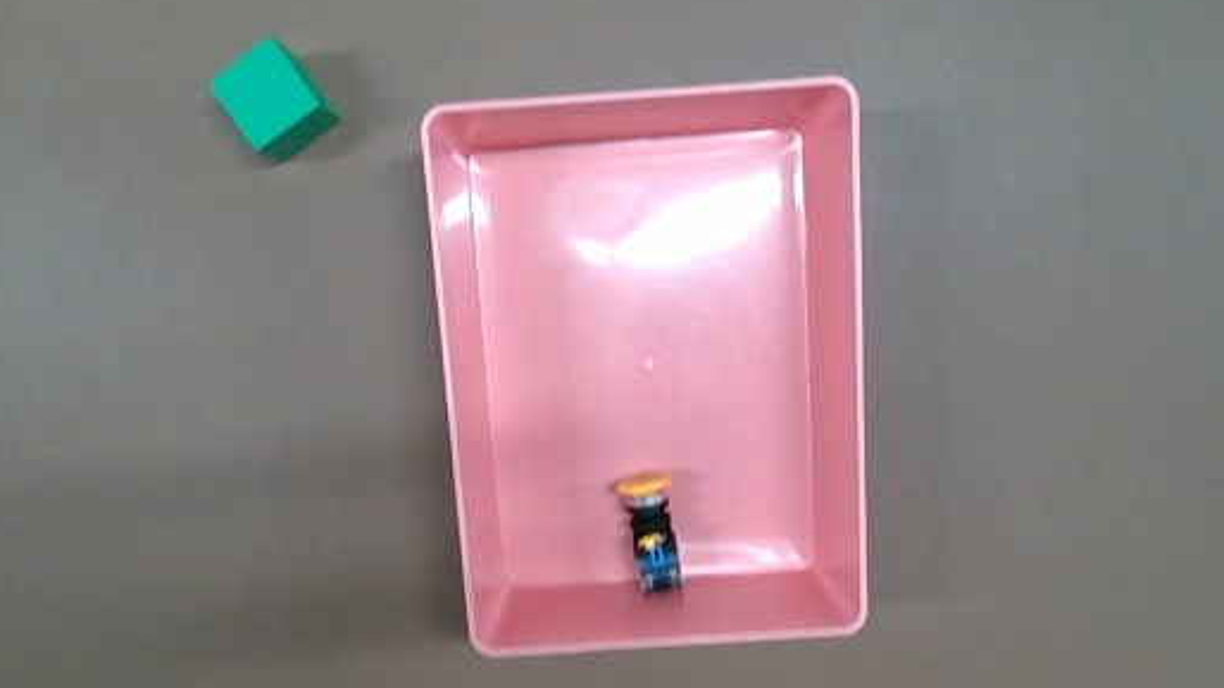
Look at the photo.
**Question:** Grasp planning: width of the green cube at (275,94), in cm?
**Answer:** 5.7 centimeters

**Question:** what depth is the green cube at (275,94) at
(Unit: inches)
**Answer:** 21.7 inches

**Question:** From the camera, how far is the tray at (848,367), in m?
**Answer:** 0.548 meters

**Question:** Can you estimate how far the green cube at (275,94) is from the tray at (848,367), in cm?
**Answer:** 38.2 centimeters

